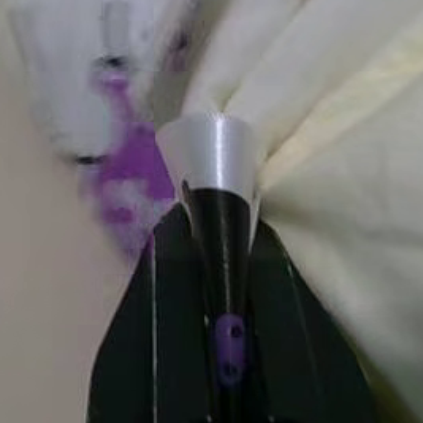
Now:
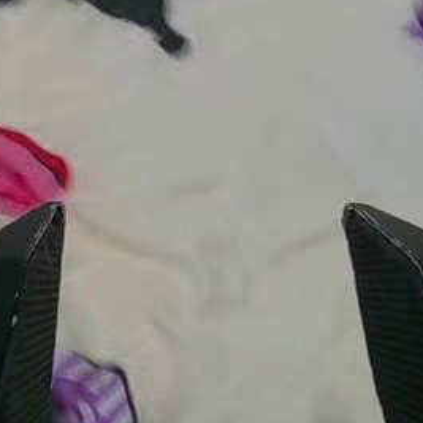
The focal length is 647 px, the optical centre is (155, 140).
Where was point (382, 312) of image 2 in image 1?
on the gripper
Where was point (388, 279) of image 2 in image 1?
on the gripper
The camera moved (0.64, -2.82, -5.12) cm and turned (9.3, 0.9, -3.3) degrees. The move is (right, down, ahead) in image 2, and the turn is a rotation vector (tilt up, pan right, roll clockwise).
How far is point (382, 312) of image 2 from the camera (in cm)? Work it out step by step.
In image 1: it moves with the camera, so can't triangulate
Estimated depth ≈ 9.7 cm
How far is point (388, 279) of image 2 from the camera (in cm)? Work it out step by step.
In image 1: it moves with the camera, so can't triangulate
Estimated depth ≈ 9.5 cm
